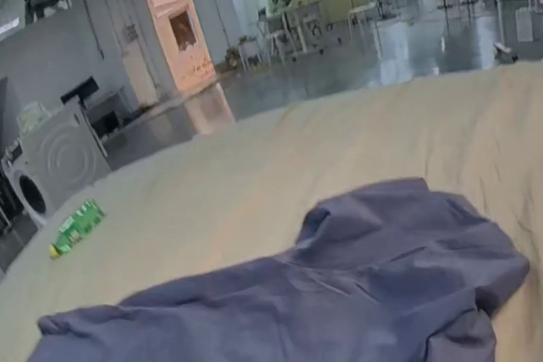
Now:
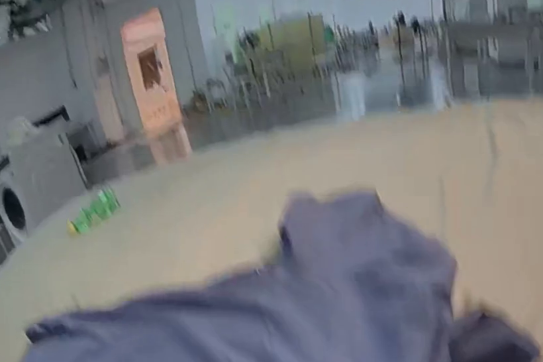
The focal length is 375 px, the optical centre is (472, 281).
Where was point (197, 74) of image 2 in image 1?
[230, 32]
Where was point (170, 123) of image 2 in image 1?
[206, 81]
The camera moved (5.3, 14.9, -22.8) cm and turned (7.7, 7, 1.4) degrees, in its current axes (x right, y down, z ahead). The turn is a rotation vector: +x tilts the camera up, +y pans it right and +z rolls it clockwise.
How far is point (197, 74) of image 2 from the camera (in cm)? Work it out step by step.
In image 1: (230, 32)
Lens distortion: too large to triangulate
Depth by eye: about 494.7 cm
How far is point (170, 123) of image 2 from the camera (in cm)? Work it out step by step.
In image 1: (206, 81)
Lens distortion: too large to triangulate
Depth by eye: about 487.6 cm
